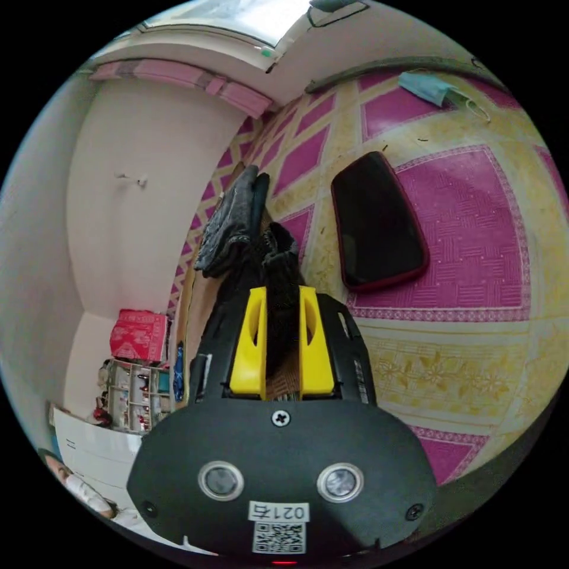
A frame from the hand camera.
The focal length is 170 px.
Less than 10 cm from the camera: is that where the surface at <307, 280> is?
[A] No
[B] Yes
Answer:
[A]
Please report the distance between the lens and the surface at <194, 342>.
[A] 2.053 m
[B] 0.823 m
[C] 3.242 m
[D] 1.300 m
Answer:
[B]
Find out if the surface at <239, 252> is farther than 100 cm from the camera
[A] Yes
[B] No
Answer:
[B]
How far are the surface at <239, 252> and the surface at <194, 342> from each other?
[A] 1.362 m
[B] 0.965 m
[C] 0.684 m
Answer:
[C]
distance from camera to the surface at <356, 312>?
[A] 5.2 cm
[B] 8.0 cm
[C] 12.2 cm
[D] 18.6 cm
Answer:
[D]
